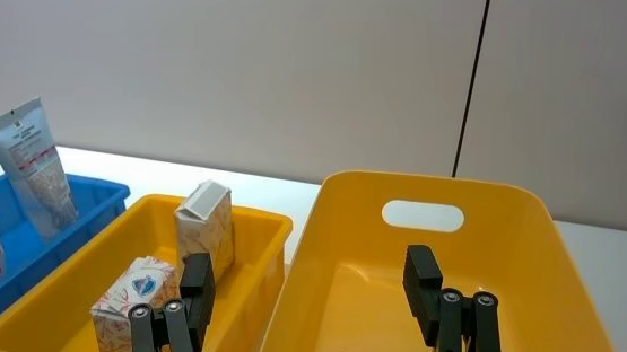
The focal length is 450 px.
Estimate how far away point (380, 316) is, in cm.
44.8
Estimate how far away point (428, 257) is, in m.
0.175
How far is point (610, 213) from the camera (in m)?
0.586
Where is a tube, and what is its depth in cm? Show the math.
Position in the image: (20, 140)
Edge pixels: (11, 184), (59, 159)
Apparent size = √((59 - 11)² + (184 - 159)²) = 54 px
Physical size ≈ 5.5 cm
Depth = focal length × physical size / apparent size = 450 × 5.5 / 54 = 45.8 cm
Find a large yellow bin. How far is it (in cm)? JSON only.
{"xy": [341, 305], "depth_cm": 46.1}
